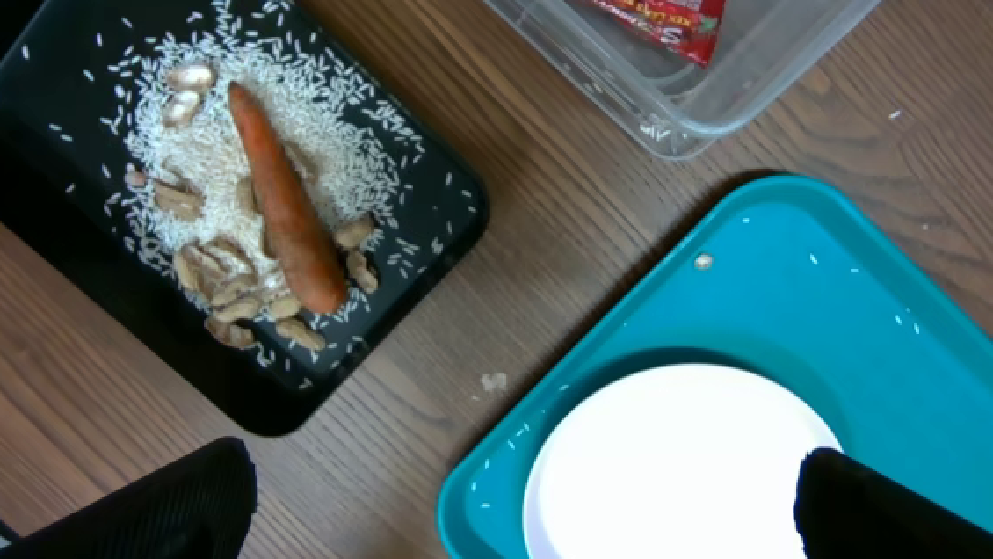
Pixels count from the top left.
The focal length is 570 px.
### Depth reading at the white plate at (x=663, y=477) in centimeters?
approx. 33.3 cm

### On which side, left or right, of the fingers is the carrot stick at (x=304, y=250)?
left

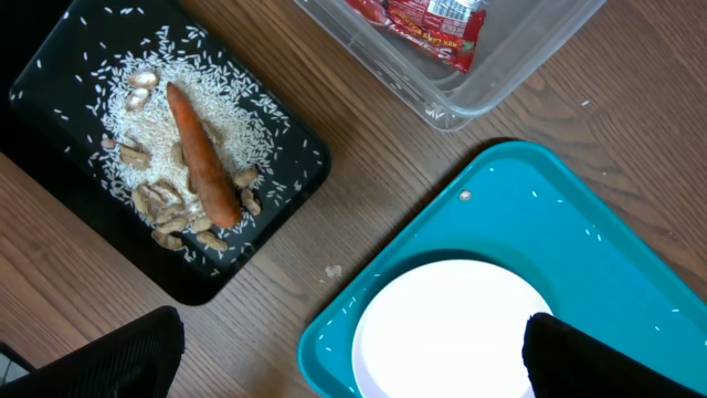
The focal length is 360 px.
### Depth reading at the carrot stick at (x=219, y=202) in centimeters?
approx. 30.0 cm

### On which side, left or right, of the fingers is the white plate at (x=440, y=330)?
right

